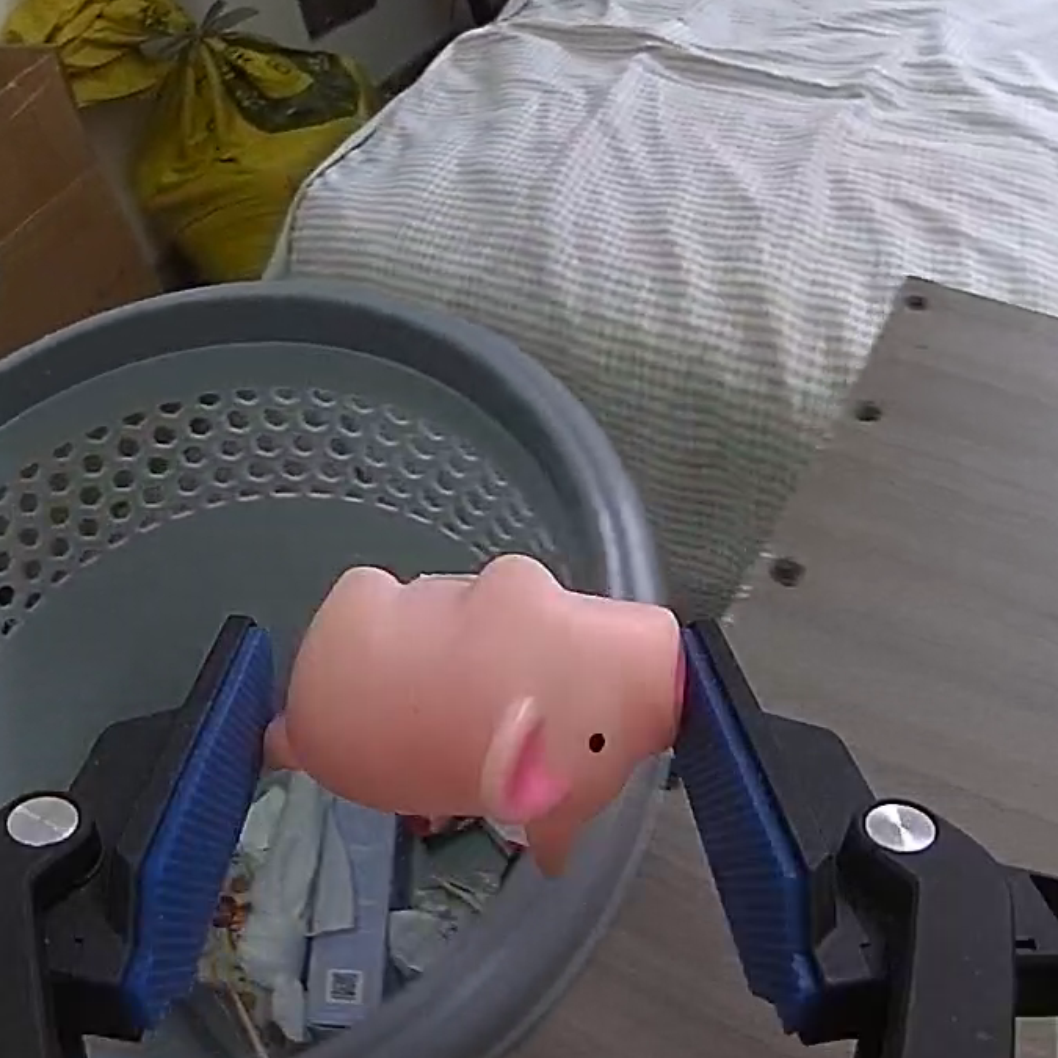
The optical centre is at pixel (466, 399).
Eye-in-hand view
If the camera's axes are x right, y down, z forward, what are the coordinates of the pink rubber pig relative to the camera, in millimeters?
4, 32, 100
